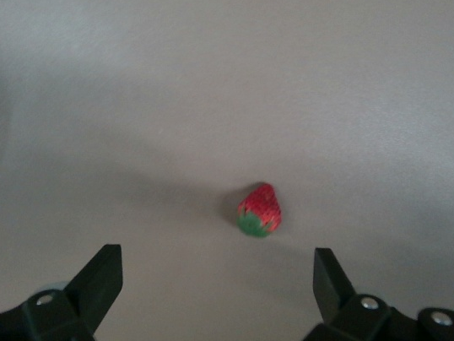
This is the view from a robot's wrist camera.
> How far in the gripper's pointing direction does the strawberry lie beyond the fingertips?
Looks like 5.4cm.
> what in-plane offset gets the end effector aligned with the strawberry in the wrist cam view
Shift it 2.3cm right and 1.2cm up.
